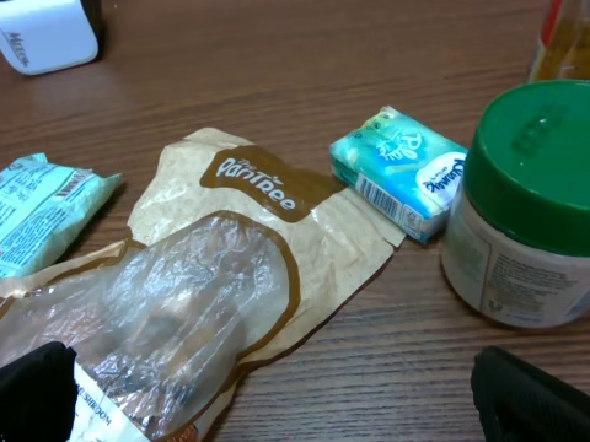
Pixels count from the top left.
how far away is the spot at pixel x=257, y=108 from the camera in this shot
Options: 8.3 inches | 12.0 inches
-> 12.0 inches
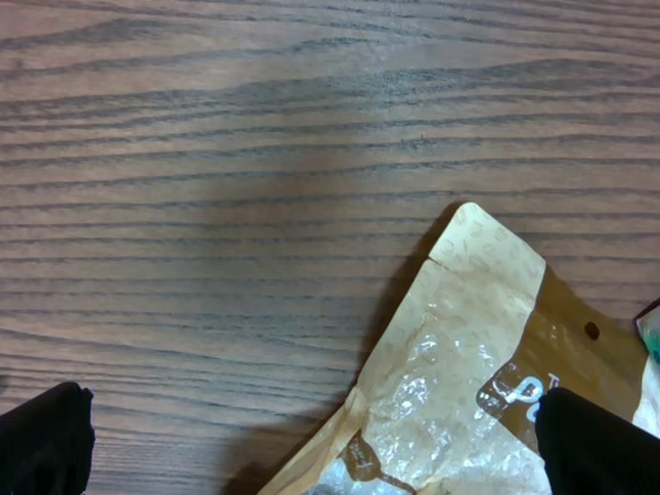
how far away is the spot at pixel x=530, y=292 from the camera in this shot
Options: 14.1 inches | 6.6 inches
-> 6.6 inches
